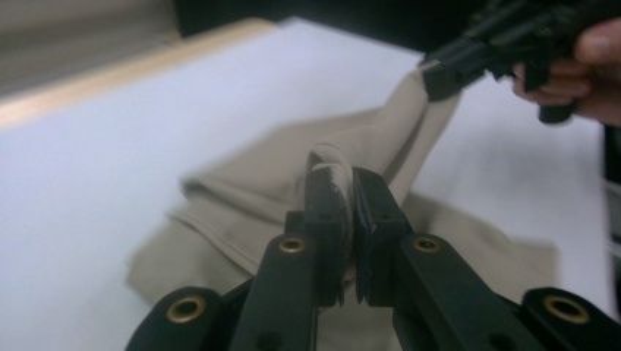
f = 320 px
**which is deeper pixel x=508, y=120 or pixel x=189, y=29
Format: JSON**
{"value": "pixel x=189, y=29"}

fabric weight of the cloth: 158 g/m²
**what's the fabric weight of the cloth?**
158 g/m²

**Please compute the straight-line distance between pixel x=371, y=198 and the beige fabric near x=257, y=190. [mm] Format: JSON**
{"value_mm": 180}

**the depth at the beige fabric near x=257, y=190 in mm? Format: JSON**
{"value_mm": 257}

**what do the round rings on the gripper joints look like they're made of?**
they look like they're made of a brassy metal.

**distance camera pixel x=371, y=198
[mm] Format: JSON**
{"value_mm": 87}

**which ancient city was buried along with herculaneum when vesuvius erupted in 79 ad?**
pompeii

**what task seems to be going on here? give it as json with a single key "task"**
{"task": "picking up or folding a piece of cloth with grippers"}

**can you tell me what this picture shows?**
a black gripper is pinching a crumpled beige cloth on a white table, while a second black gripping tool near a hand holds up another part of it.

